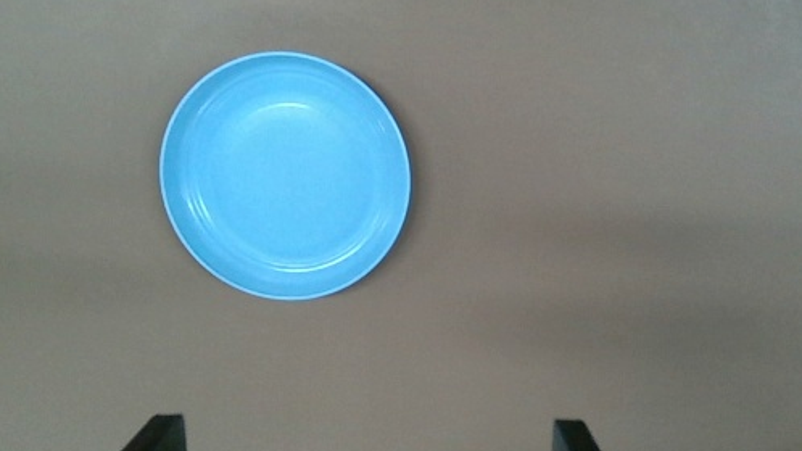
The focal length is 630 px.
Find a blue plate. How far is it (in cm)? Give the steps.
Position in the image: (285, 174)
Endpoints: (194, 85), (375, 266)
Span in the image = √((375 - 194)² + (266 - 85)²) = 256 px
Physical span ≈ 20.1 cm
Depth = focal length × physical span / span in the image = 630 × 20.1 / 256 = 49.5 cm
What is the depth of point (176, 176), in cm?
50.4
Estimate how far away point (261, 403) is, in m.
0.558
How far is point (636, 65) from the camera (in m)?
0.490
